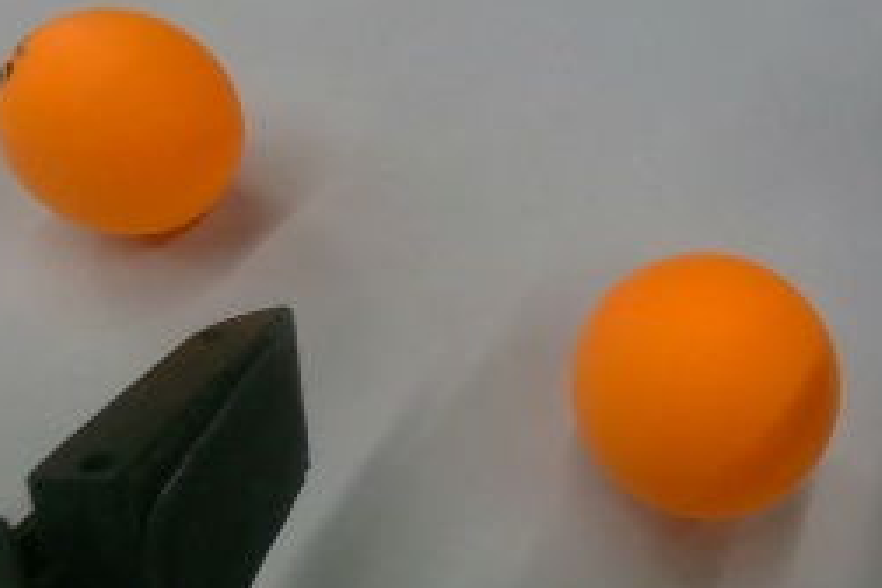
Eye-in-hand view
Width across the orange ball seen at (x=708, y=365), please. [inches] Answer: 1.5 inches
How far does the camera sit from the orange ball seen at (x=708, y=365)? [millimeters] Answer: 101 millimeters
